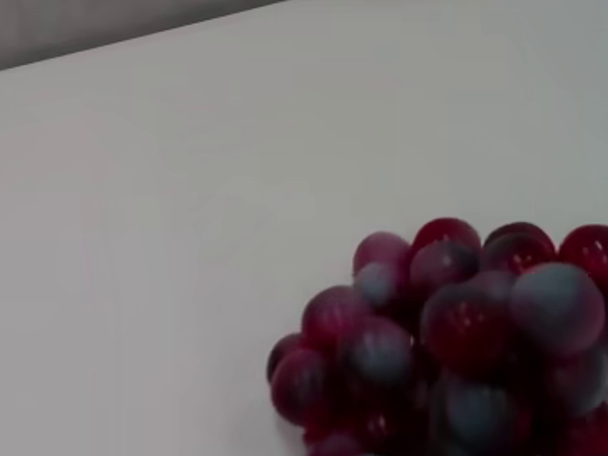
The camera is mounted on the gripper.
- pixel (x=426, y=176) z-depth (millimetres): 349
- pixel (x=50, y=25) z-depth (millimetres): 445
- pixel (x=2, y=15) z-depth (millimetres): 437
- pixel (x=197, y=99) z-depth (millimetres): 405
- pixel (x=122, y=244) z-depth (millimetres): 349
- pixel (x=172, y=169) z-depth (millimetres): 376
